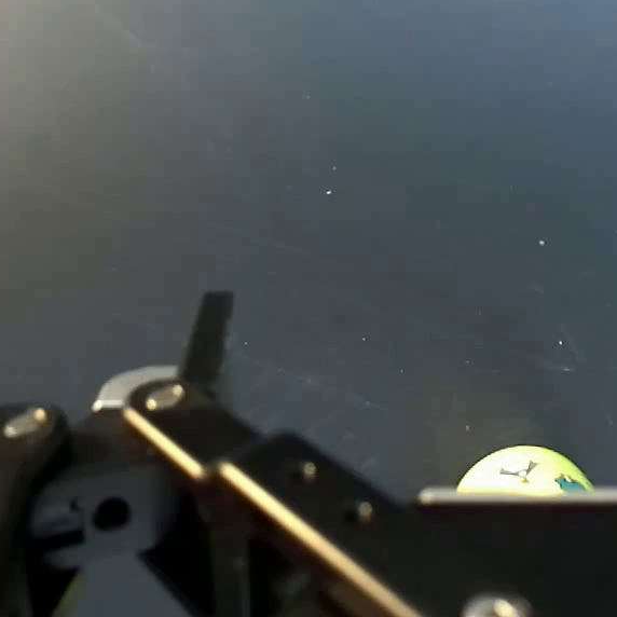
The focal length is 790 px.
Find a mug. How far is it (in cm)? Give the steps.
Position in the image: (523, 468)
Edge pixels: (470, 467), (583, 473)
Size in pixels = sqrt((583 - 470)**2 + (473 - 467)**2) = 113 px
True size ~ 6.4 cm
Depth = focal length * true size / size in pixels = 790 * 6.4 / 113 = 44.7 cm
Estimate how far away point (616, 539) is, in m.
0.090
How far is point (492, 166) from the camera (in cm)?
42.5
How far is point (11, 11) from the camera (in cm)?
39.2
